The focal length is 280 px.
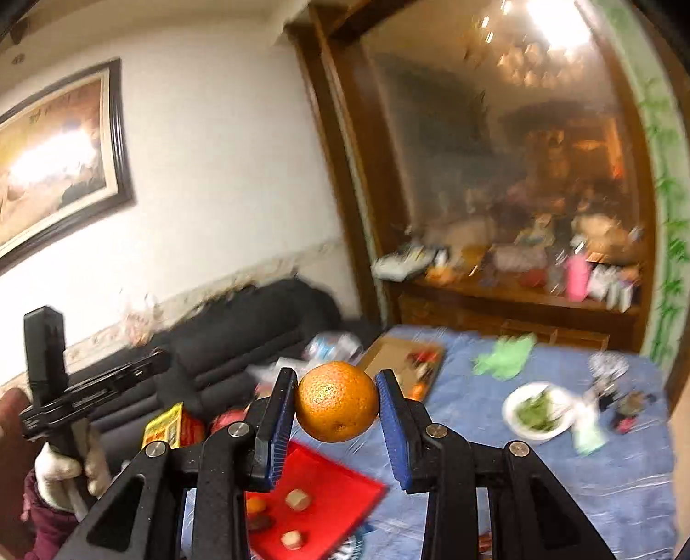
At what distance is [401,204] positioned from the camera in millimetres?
1449

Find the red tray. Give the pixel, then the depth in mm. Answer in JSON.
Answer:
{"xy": [338, 505], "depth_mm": 375}

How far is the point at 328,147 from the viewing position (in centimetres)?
146.3

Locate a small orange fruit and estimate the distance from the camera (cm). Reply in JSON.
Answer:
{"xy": [257, 506], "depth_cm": 36.3}

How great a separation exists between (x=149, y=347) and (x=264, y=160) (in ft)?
3.960

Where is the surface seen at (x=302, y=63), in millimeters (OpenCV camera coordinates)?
(-233, -1304, 1307)

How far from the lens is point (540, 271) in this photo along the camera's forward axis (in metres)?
0.916

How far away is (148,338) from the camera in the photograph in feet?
3.734

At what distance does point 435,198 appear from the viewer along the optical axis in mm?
1234

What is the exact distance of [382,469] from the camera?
0.440 meters

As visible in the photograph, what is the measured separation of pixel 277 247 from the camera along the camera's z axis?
1.637 m

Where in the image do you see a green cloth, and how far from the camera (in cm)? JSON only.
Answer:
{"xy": [506, 355], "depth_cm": 62.6}

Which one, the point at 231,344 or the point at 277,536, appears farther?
the point at 231,344

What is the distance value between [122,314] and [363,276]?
4.582 feet

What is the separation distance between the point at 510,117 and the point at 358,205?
1006 millimetres

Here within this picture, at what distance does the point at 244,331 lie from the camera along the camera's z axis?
4.305 feet

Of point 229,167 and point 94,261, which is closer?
point 94,261

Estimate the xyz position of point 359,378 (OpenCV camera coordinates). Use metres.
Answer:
(0.006, 0.039, 0.107)

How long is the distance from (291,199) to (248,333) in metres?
0.839

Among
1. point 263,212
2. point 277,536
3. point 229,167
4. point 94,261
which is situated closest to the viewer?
point 277,536
